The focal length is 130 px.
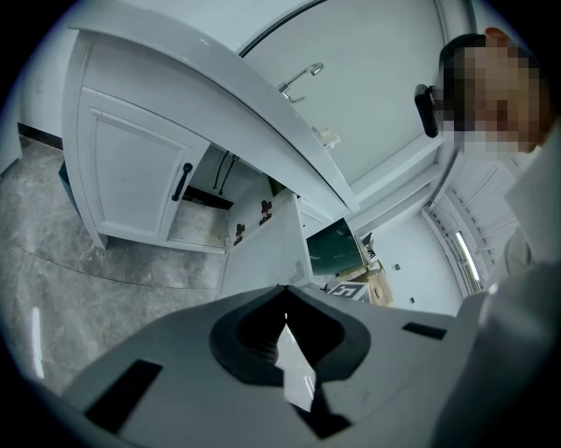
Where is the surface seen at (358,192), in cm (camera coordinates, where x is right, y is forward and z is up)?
(88.7, 139.9, 37.7)

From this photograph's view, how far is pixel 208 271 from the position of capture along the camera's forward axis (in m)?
0.674

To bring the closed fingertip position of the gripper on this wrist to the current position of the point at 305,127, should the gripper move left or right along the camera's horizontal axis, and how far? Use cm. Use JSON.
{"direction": "right", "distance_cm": 3.4}

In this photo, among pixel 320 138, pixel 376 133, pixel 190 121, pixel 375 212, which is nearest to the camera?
pixel 190 121

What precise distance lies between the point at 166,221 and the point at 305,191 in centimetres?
45.0

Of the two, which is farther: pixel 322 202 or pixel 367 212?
pixel 367 212

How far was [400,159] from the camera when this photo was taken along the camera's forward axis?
1.111 metres

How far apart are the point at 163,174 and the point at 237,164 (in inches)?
19.88

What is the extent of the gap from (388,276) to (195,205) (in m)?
4.750

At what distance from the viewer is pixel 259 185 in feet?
1.918

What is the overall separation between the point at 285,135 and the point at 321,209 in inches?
14.12

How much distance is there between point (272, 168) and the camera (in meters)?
0.300

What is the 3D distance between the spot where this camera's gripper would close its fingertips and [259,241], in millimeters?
339

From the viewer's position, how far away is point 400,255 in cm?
310.1

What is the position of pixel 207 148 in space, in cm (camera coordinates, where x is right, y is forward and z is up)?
(-14.8, 21.8, 14.9)

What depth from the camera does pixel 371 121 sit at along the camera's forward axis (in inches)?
31.24

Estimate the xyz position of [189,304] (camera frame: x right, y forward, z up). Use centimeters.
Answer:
(-45.9, 51.3, -39.5)

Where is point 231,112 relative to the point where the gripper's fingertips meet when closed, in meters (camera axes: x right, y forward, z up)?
(-0.093, 0.064, 0.241)

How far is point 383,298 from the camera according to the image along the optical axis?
5.084ft

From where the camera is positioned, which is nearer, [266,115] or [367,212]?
[266,115]

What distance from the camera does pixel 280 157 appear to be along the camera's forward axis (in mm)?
279

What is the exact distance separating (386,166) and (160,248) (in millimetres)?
2083

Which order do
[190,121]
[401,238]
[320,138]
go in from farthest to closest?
[401,238] > [320,138] > [190,121]

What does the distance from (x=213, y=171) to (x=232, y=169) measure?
11.4 centimetres

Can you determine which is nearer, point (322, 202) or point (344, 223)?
point (322, 202)

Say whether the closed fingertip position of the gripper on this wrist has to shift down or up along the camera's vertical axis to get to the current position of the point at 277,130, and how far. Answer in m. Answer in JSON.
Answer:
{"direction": "up", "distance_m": 0.224}

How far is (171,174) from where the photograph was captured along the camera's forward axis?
231 mm
